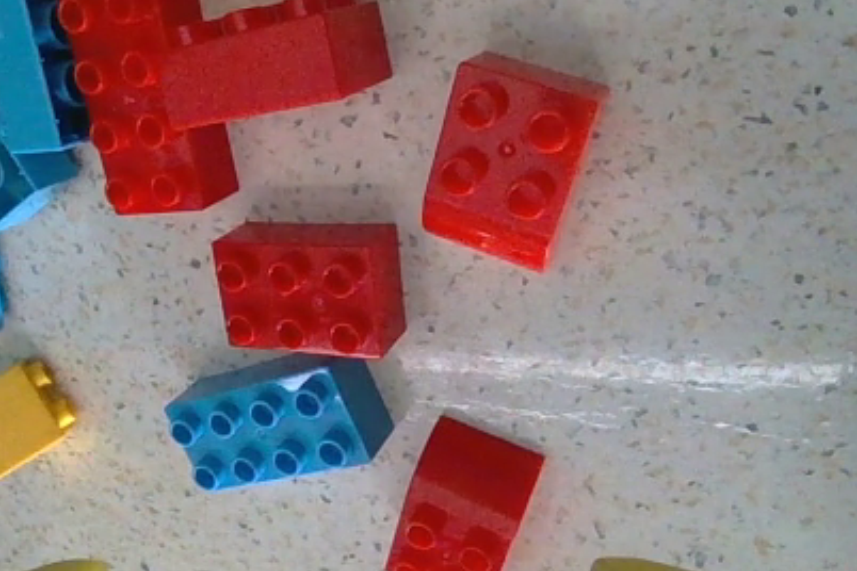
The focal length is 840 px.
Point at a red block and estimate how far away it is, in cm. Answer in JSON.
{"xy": [519, 120], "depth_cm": 18.2}
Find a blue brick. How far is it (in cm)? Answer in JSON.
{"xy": [282, 418], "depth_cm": 24.2}
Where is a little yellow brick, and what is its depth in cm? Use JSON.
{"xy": [13, 418], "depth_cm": 29.3}
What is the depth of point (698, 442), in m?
0.212
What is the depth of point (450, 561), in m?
0.236
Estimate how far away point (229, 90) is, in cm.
19.6
